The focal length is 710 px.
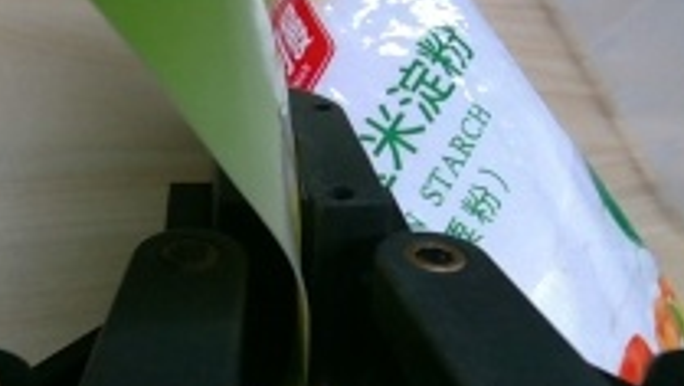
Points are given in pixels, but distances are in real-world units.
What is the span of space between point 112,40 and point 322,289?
0.135 metres

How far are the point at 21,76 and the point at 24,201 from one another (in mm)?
36

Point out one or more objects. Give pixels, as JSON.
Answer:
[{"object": "bag", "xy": [446, 129]}]

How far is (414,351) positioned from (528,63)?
0.240 m

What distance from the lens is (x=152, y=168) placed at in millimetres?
181

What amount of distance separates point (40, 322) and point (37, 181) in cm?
3.5

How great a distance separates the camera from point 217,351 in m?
0.062

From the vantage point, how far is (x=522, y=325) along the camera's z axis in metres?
0.070

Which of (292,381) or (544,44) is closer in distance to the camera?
(292,381)

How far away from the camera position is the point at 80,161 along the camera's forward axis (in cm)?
17.1

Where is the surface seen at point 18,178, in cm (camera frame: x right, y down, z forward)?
(-7.7, -0.3, 16.0)

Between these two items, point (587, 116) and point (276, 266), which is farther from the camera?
point (587, 116)

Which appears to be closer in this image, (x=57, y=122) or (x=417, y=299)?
(x=417, y=299)

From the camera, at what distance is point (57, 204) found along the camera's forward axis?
0.533 ft

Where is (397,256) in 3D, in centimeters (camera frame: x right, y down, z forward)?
(0.6, 0.7, 7.9)

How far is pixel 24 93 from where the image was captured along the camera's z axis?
17.0cm

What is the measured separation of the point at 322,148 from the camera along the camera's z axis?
3.81 inches

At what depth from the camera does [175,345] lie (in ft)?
0.204
